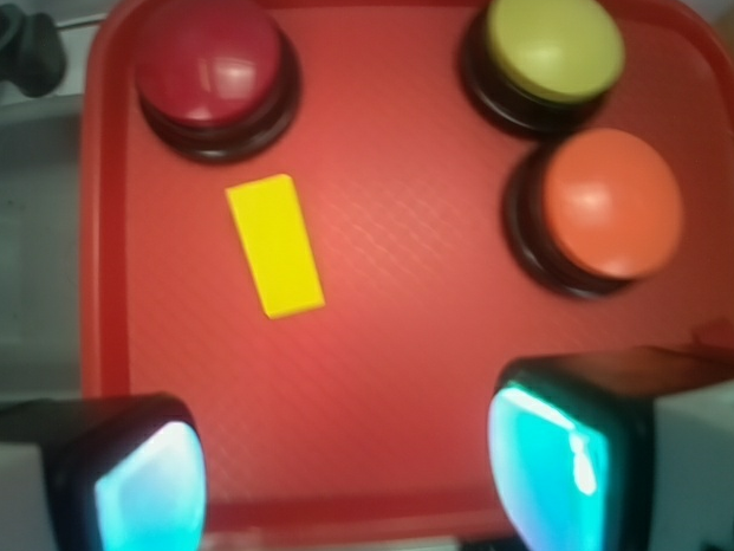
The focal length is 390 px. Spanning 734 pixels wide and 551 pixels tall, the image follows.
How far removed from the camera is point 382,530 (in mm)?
188

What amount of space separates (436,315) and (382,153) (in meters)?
0.096

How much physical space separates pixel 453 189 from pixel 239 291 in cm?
13.3

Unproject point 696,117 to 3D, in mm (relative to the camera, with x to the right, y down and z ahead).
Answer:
(219, -105, 243)

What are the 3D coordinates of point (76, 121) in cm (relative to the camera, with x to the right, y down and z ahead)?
(-17.7, -9.4, 21.9)

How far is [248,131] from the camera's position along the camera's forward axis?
20.6 centimetres

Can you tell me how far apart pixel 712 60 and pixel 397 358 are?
30.2 centimetres

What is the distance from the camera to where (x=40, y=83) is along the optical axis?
21.5cm

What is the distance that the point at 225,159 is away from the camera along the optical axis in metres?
0.214

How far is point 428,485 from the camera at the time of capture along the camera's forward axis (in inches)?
8.10

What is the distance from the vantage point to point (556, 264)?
0.208 meters

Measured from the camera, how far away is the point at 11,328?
0.676 feet

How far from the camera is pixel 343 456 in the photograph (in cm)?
20.6

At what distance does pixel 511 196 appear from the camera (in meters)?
0.221

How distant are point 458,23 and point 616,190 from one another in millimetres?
139

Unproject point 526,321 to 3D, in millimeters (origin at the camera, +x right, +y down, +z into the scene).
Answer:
(90, 26, 220)

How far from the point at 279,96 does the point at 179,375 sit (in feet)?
0.523
